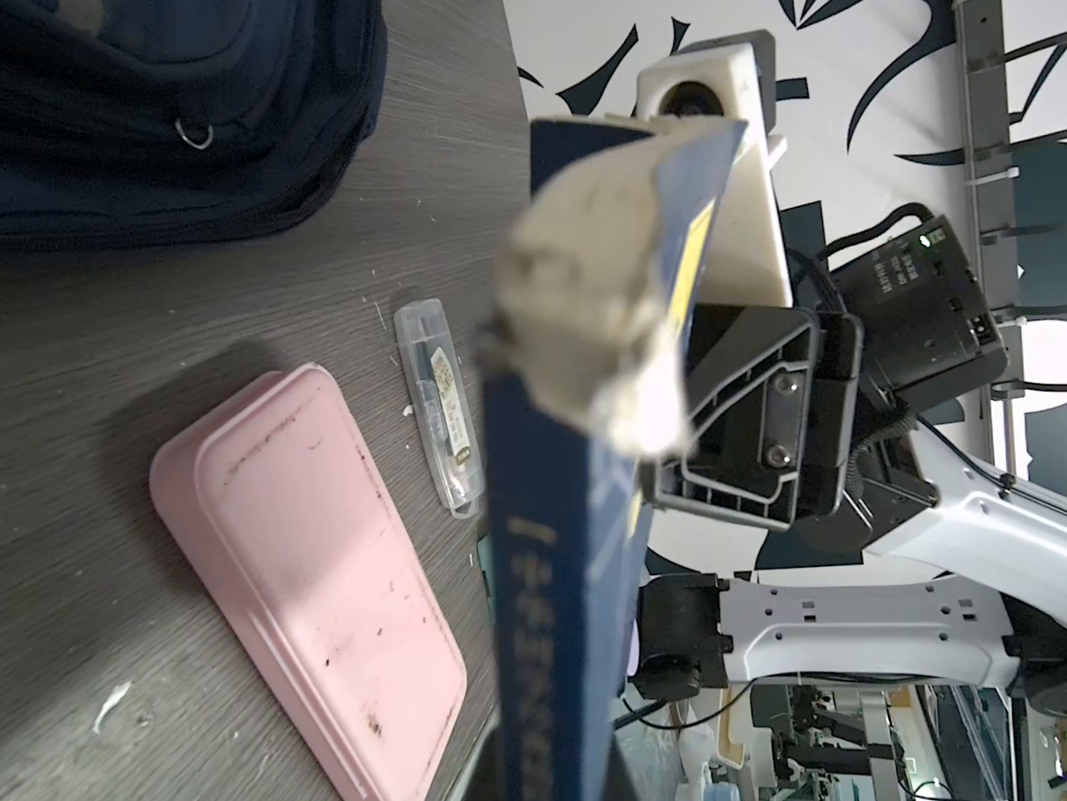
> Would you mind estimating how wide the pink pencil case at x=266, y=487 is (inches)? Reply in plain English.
The pink pencil case at x=266, y=487 measures 3.6 in across.
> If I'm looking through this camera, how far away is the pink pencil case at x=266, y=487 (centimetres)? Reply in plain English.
In camera coordinates, the pink pencil case at x=266, y=487 has a depth of 23.3 cm.
